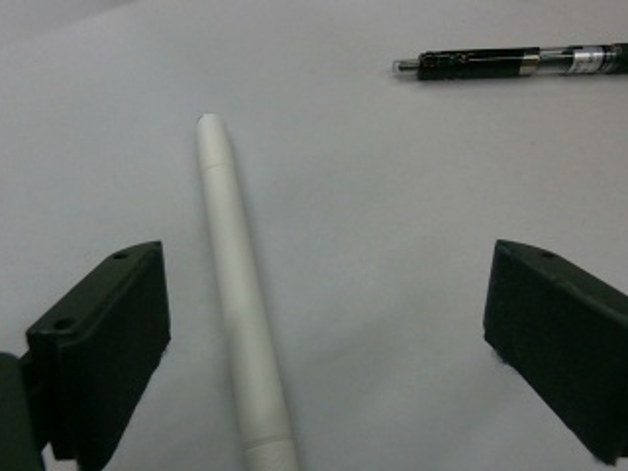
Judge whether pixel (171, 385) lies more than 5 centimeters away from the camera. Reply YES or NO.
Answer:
YES.
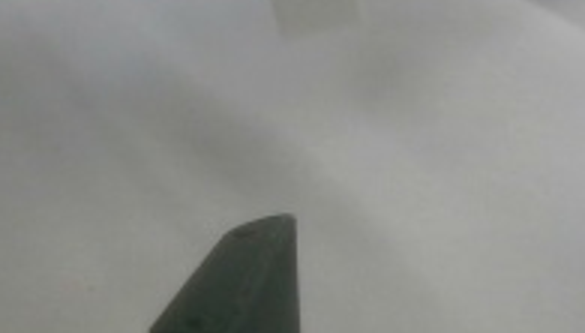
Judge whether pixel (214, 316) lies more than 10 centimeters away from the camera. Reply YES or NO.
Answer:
NO.
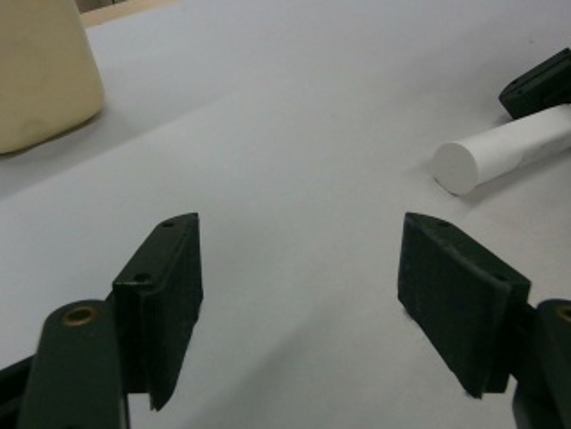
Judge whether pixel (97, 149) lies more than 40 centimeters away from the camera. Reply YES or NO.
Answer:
NO.
